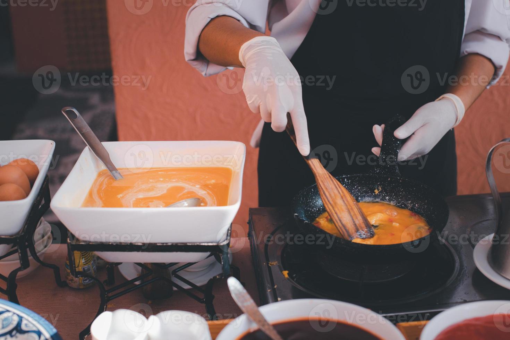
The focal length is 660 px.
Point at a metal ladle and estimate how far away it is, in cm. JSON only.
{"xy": [103, 153], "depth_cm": 97.5}
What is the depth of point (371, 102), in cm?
128.2
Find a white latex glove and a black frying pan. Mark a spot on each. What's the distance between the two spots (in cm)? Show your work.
White latex glove: pixel (274, 87), depth ≈ 104.9 cm
Black frying pan: pixel (385, 194), depth ≈ 112.5 cm
Difference across the image ≈ 25.9 cm
Depth difference = 112.5 − 104.9 = 7.6 cm
Total distance = √(difference across the image² + depth difference²) = √(25.9² + 7.6²) = 27.0 cm
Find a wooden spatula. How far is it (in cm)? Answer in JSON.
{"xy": [336, 198], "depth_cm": 100.2}
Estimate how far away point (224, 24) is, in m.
1.19
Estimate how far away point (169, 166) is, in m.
1.02
